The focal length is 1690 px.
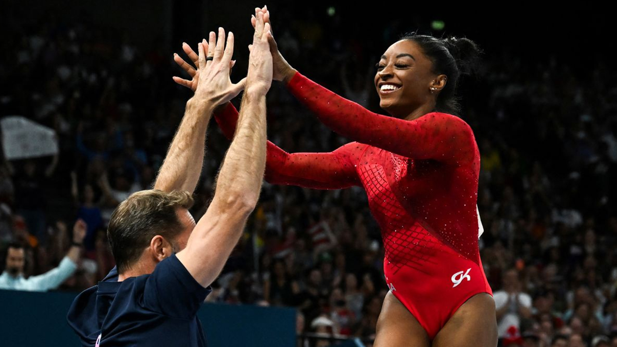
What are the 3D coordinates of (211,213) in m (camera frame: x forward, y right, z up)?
(5.49, -0.32, -0.13)

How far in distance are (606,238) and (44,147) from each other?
1125cm

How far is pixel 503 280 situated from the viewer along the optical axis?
1967cm

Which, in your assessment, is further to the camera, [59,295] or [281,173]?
[59,295]

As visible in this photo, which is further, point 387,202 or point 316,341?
point 316,341

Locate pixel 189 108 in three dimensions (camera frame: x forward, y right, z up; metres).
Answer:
(7.21, -0.51, 0.28)

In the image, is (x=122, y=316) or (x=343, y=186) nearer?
(x=122, y=316)

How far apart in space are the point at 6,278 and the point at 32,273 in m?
2.52

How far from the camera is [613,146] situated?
3123 cm

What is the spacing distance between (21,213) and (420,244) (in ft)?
37.2

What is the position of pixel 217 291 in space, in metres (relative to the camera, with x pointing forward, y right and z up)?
(16.59, -0.90, -1.16)

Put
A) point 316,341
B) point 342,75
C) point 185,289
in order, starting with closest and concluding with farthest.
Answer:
point 185,289 → point 316,341 → point 342,75

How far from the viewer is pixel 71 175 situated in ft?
63.2

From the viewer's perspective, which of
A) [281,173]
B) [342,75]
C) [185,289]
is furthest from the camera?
[342,75]

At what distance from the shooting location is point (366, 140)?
6.20 meters

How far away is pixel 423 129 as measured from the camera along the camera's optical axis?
250 inches

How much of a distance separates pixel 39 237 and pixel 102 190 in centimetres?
90

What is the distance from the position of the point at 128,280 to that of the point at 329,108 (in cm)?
108

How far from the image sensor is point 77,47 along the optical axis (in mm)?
22750

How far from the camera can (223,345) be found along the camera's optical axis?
456 inches

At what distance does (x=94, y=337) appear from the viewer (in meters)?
5.66

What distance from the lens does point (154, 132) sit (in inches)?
865

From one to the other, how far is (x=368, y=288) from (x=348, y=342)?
22.5 ft
